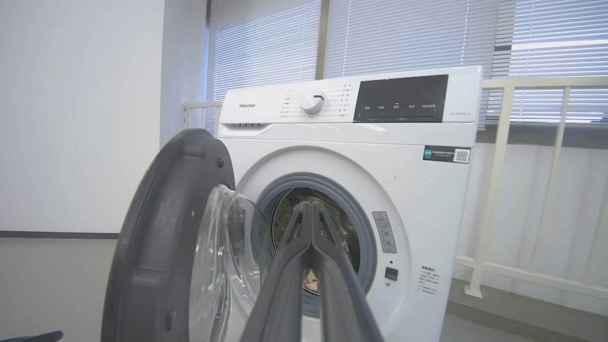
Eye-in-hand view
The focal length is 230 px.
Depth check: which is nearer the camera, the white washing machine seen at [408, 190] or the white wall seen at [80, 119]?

white washing machine

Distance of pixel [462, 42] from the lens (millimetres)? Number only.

960

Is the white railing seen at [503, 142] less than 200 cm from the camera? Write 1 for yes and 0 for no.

1

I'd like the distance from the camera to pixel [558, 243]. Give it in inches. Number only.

32.7

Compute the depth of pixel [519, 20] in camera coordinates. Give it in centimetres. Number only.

85.1

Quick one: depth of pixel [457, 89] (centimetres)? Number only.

34.7

